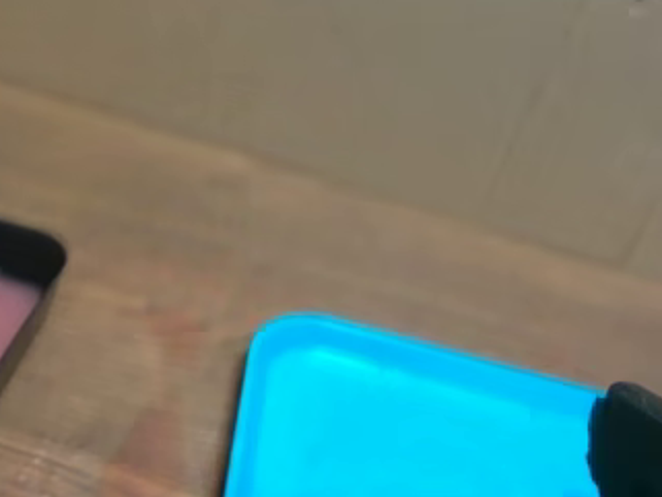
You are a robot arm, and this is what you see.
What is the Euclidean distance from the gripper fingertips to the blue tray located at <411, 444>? The distance from the fingertips to the blue tray located at <411, 444> is 29.9 centimeters.
